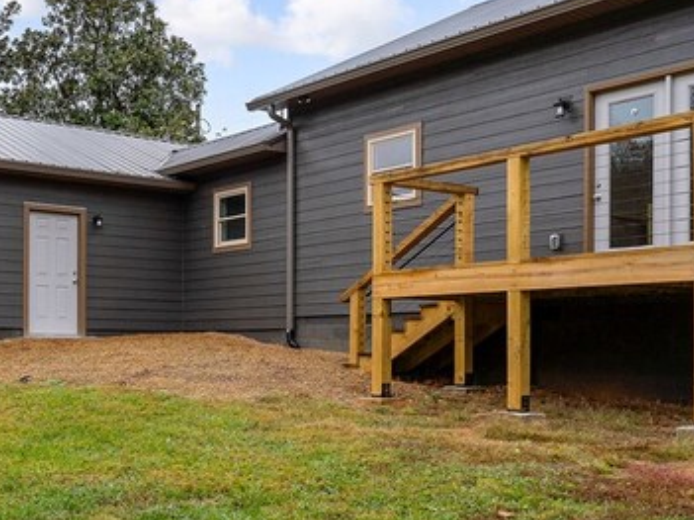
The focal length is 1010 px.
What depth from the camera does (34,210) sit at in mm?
13494

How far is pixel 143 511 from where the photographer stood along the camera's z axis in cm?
446

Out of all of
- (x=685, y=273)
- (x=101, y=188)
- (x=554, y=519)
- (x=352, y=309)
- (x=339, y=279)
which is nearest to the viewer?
(x=554, y=519)

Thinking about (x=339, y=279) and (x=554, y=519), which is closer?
(x=554, y=519)

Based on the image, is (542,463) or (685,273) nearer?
(542,463)

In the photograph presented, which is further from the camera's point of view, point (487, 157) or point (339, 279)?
point (339, 279)

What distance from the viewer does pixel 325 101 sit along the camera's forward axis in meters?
11.9

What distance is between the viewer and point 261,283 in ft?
42.8

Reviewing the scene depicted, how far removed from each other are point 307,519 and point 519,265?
3.37 meters

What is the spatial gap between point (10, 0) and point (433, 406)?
2405 centimetres

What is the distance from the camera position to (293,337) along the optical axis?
12.3m

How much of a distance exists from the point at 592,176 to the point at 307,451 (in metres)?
4.38

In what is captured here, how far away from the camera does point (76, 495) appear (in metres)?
4.72

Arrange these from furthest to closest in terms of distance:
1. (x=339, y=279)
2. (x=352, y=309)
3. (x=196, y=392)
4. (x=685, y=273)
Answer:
(x=339, y=279) → (x=352, y=309) → (x=196, y=392) → (x=685, y=273)

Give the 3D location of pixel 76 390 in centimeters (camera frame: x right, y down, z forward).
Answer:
(-217, 104, 812)

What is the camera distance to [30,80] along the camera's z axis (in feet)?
89.5

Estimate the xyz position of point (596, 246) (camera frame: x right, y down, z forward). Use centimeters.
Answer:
(216, -12, 880)

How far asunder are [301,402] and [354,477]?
270 cm

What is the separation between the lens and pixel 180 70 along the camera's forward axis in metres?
26.9

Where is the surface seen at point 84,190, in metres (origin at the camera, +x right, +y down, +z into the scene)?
(-3.67, -0.97, 13.99)

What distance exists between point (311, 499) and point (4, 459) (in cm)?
194

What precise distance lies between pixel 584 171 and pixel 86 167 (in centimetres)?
758

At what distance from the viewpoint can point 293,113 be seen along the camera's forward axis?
12329 mm
